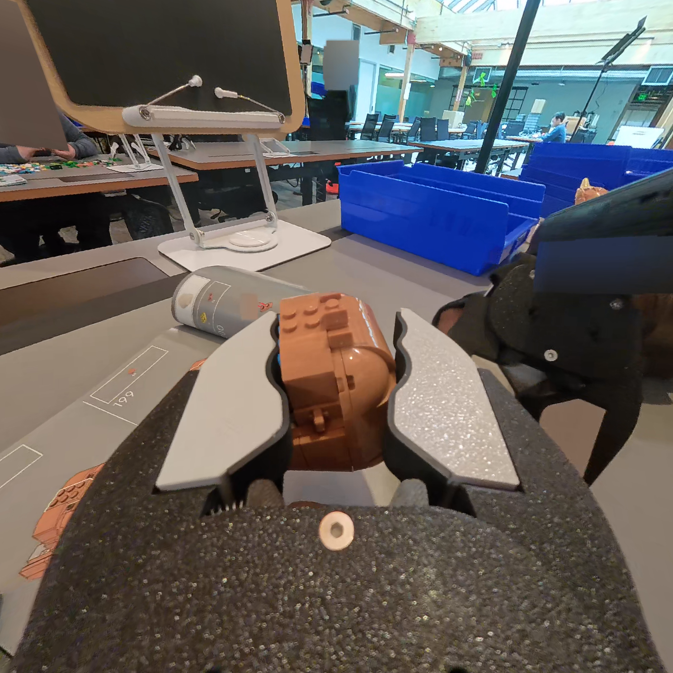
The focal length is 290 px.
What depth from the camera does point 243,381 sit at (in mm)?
87

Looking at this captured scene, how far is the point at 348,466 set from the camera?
100mm

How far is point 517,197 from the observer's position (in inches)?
18.95

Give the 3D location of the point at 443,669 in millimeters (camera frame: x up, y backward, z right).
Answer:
(-42, -37, 14)

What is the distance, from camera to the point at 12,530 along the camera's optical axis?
14.4 centimetres

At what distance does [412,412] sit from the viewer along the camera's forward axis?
77 mm

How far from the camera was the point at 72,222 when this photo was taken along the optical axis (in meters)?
1.410

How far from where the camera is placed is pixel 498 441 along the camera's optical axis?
0.069 meters

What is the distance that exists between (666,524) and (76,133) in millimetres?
2371

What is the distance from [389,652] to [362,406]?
0.056 metres

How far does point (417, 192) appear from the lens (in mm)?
405

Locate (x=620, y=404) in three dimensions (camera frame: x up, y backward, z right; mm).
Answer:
(-33, -138, 137)

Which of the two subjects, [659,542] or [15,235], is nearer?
[659,542]

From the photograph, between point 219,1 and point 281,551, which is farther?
point 219,1

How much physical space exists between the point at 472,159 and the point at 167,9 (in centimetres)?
474.7

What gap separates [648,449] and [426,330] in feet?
0.751

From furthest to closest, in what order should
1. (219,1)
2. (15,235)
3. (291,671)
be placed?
(15,235) → (219,1) → (291,671)

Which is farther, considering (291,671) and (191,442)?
(191,442)

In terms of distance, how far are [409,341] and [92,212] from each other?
6.468 feet

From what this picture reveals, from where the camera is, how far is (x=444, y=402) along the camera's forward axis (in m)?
0.079

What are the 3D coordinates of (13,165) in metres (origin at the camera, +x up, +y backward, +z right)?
(0.770, -1.310, -1.451)

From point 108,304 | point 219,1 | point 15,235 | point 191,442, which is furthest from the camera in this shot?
point 15,235

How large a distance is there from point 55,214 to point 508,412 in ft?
6.407
